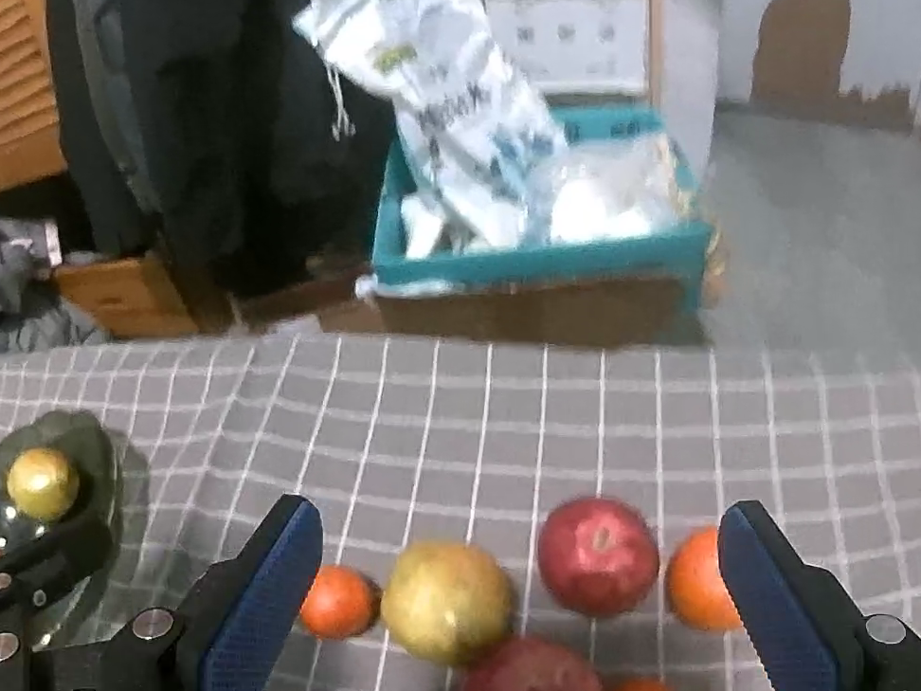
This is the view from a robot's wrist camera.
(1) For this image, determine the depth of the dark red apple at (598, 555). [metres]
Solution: 0.296 m
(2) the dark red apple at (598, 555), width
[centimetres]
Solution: 6.6 cm
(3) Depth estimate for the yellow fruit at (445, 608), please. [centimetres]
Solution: 27.3 cm
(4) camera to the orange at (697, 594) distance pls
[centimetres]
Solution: 28.6 cm
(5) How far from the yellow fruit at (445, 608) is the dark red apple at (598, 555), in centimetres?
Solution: 8.5 cm
